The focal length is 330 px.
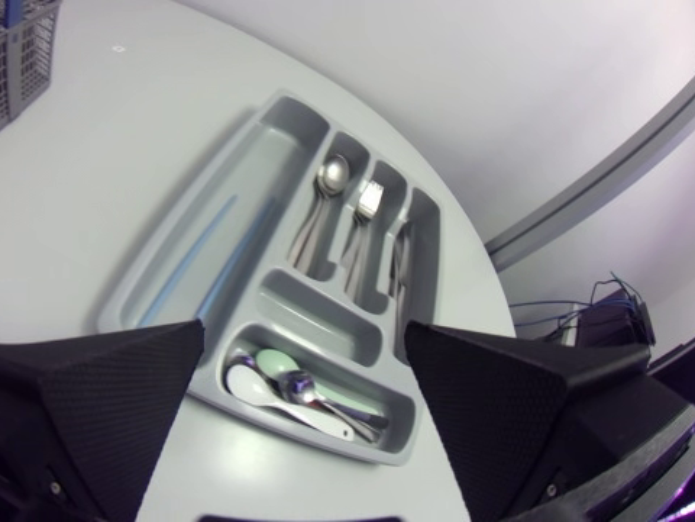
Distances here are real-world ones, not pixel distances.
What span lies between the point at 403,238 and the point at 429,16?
442mm

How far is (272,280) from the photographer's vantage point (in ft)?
0.89

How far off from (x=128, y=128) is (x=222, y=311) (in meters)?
0.23

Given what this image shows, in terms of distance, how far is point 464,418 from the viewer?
0.230 feet

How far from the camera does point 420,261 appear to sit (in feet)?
1.40

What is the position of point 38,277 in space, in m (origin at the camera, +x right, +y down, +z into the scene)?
(-0.235, 0.017, 0.170)

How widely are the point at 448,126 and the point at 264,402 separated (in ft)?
2.24

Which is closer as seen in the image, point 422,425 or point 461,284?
point 422,425

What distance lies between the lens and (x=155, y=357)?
0.07m

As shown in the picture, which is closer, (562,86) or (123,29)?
(123,29)

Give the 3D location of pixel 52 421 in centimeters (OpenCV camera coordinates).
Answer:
(-4.5, 2.7, 3.1)

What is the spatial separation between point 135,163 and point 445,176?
710 mm

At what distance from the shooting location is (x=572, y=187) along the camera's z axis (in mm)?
518

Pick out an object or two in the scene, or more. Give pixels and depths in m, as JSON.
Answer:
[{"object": "tray", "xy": [320, 322], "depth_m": 0.302}]

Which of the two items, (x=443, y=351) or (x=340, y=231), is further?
(x=340, y=231)

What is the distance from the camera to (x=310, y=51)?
58.2 cm

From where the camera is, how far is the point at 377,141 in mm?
574

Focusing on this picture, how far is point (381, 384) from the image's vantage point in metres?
0.28
